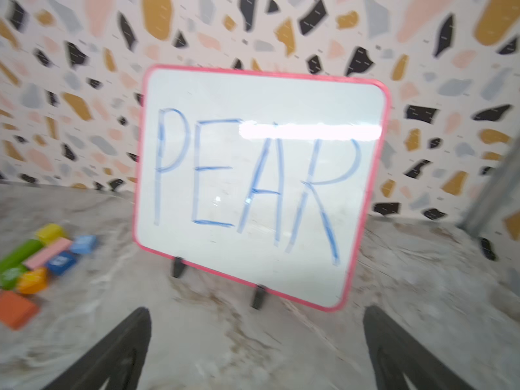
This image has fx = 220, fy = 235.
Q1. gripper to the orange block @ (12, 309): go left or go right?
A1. left

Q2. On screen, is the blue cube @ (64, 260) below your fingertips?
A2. no

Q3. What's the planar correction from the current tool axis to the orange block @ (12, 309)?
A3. 0.34 metres left, 0.18 metres down

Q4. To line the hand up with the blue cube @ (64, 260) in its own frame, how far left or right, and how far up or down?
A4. 0.32 metres left, 0.16 metres down

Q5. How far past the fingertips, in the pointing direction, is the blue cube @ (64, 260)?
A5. approx. 0.21 metres

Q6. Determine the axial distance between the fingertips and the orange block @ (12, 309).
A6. approx. 0.14 metres

